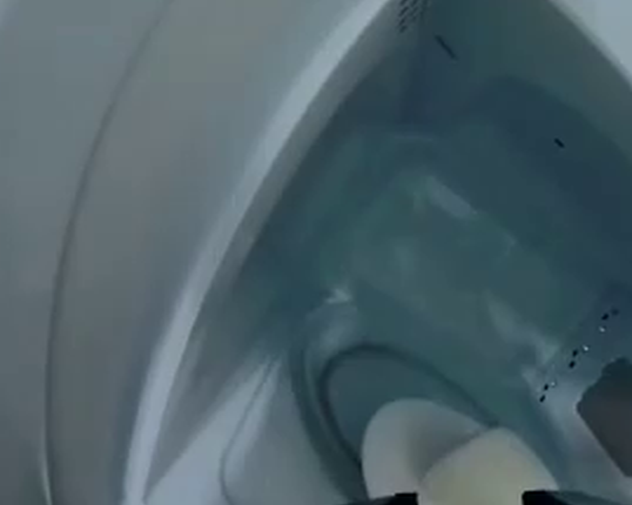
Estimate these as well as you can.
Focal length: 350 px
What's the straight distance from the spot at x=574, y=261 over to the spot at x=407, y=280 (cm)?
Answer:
Estimated: 17.5 cm.
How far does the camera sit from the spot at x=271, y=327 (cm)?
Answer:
23.9 cm from the camera.
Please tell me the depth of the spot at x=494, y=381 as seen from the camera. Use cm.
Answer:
Approximately 31.9 cm.
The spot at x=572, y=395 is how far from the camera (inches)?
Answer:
Close to 10.4 in.
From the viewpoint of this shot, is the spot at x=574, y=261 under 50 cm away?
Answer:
yes
